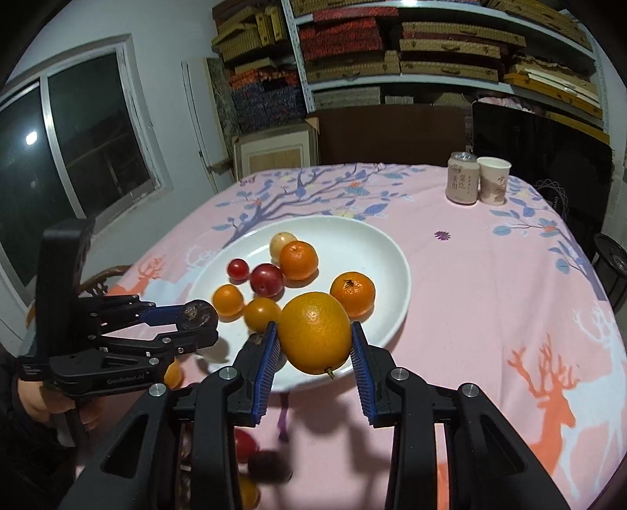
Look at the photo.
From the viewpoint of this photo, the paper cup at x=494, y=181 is 33.7 cm away.
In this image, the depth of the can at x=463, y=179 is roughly 35.7 cm.
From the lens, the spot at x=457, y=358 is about 18.0 cm away.
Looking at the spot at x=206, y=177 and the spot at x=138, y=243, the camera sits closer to the spot at x=138, y=243.
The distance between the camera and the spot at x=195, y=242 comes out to 42.8 cm.
